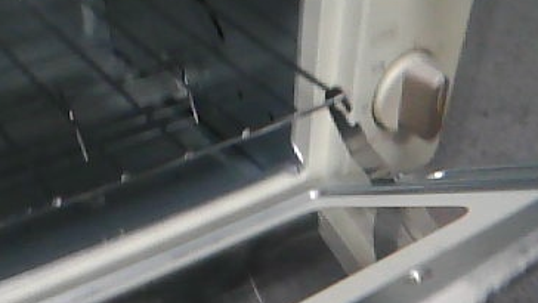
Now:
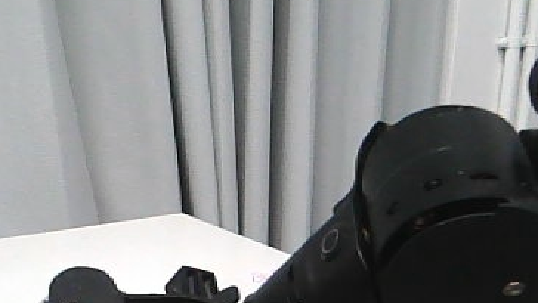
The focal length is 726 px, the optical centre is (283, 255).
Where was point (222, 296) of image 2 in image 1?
out of view
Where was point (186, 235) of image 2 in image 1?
out of view
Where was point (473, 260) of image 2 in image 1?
moved
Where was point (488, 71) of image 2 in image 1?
out of view
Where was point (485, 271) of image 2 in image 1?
moved
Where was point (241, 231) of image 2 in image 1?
out of view
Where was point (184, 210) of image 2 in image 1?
out of view
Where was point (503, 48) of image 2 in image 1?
out of view
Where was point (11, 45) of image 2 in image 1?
out of view
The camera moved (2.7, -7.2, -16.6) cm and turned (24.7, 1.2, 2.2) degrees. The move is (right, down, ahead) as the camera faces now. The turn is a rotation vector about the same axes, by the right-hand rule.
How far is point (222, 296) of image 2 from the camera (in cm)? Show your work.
In image 1: out of view, so can't triangulate
Estimated depth ≈ 28.9 cm
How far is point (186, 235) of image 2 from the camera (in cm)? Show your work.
In image 1: out of view, so can't triangulate
Estimated depth ≈ 53.7 cm
